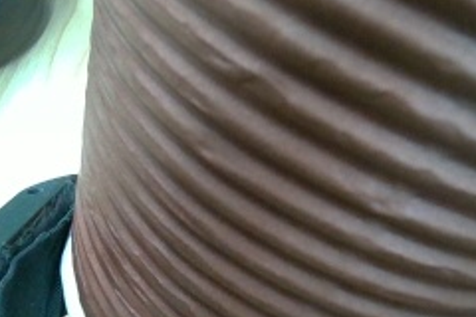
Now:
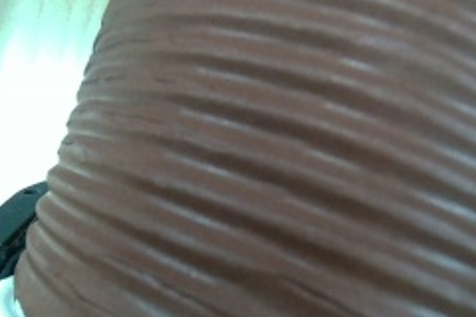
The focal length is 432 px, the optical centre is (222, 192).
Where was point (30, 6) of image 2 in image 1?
[29, 104]
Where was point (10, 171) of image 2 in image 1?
out of view
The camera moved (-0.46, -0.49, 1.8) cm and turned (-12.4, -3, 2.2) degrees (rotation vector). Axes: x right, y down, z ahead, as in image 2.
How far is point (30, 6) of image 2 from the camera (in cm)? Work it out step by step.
Same point in image 1: (29, 104)
Lens distortion: small
With the camera's turn undone = (29, 104) rotated by (12.4, 3, -2.2) degrees = (38, 11)
Disparity in x = 38 − 30 = 8 px, too small to triangulate
Depth by eye ≈ 17.4 cm
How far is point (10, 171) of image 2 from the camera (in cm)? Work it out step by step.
Same point in image 1: out of view, so can't triangulate
Depth by eye ≈ 16.3 cm
